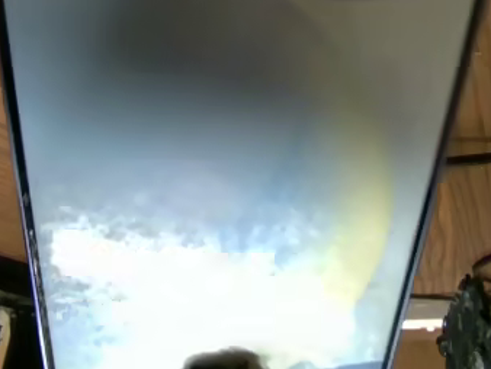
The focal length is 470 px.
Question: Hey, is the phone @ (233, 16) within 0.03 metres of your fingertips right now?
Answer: No

